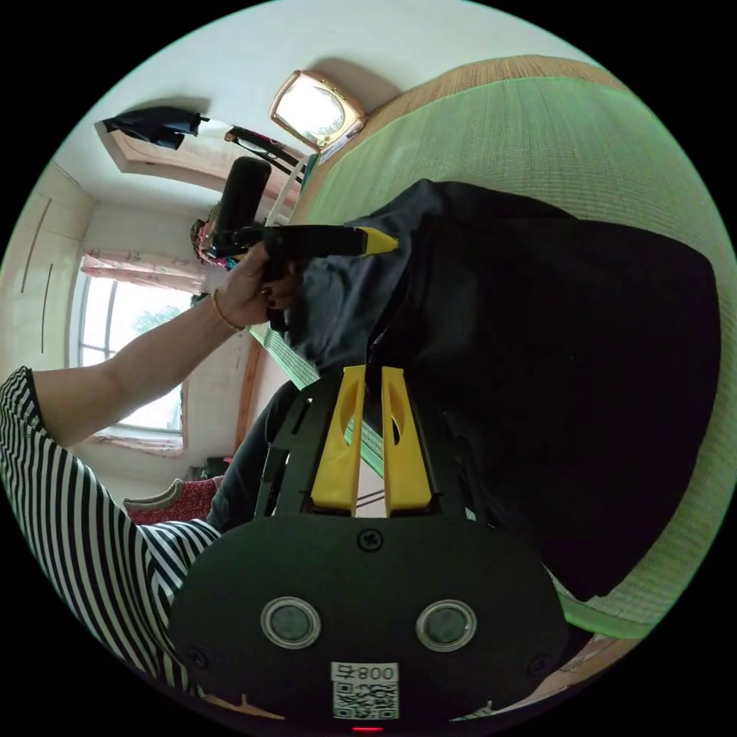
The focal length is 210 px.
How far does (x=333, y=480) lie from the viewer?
6.5cm

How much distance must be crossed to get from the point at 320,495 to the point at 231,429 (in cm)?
452.7

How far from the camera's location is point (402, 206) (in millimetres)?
243

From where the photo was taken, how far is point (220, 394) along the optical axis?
11.011ft

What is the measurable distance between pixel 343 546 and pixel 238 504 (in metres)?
0.439

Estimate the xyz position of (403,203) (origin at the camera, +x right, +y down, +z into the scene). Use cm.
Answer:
(4.8, -24.9, 24.3)

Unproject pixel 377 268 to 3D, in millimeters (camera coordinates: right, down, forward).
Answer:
(9, -136, 245)

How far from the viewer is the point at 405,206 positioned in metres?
0.238

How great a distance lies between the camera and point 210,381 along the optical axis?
10.490ft

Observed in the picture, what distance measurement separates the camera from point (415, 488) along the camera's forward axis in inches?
2.50

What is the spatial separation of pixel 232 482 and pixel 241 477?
0.097 feet

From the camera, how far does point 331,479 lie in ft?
0.215

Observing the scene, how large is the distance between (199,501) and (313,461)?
1207 millimetres

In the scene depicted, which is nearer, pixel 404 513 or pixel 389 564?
pixel 389 564

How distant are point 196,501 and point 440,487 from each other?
1251mm

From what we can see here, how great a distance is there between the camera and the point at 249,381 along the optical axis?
363.4 cm

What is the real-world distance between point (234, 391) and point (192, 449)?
57.81 inches

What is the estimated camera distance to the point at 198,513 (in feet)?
2.345

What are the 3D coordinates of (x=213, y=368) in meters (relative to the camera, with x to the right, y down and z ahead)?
(-2.782, -0.152, 3.177)

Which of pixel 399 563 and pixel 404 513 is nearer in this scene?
pixel 399 563
